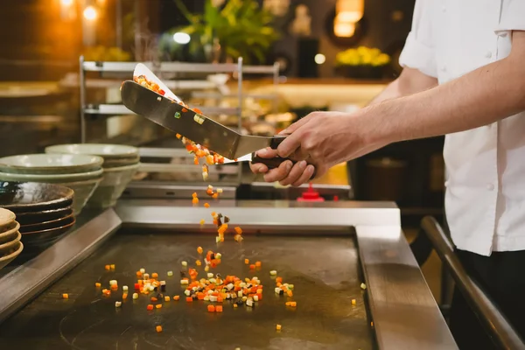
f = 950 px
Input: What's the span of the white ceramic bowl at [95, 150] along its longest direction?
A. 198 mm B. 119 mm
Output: A
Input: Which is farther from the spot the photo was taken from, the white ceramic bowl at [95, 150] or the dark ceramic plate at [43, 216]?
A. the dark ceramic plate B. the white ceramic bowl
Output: B
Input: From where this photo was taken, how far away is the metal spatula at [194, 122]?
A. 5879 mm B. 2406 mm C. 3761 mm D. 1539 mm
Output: D
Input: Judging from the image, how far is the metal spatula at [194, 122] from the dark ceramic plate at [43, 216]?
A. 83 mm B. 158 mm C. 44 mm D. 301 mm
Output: D
